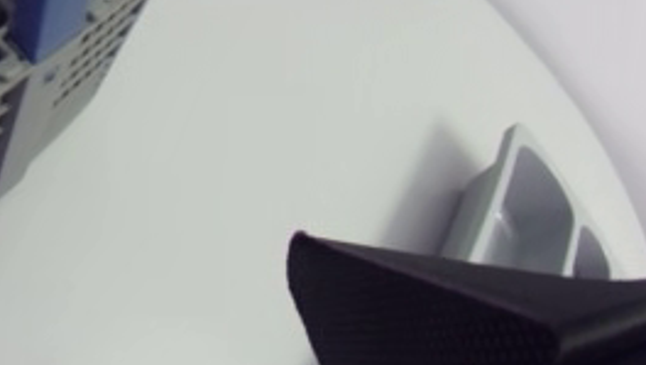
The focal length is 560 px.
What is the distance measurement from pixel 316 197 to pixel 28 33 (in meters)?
0.219

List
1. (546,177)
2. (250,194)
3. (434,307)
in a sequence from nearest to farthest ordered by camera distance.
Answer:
(434,307) < (250,194) < (546,177)

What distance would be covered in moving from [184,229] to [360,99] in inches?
6.50

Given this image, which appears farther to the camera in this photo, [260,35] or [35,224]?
[260,35]

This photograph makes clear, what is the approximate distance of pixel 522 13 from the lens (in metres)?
0.588

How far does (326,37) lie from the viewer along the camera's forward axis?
0.381 m

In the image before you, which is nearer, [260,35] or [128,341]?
[128,341]

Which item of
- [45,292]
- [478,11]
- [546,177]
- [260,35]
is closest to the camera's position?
[45,292]

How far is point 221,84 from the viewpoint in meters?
0.310

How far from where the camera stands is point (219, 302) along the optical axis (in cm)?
26.0

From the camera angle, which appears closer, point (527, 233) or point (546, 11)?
point (527, 233)

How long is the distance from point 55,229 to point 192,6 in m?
0.167

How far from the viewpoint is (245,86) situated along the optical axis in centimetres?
32.0

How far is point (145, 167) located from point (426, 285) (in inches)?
8.52

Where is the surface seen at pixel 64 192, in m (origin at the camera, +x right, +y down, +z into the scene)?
(-0.116, 0.006, 0.233)

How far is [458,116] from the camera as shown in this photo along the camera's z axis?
44.0 cm

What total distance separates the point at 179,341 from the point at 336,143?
0.158 m

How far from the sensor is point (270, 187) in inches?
11.93

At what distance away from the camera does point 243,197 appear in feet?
0.952

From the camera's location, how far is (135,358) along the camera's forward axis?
226 mm

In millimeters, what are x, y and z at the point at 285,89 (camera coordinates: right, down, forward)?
(-23, -56, 338)

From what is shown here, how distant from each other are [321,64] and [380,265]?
0.298 meters

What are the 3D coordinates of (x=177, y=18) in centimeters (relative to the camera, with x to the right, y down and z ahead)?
(-8.4, -9.7, 31.0)
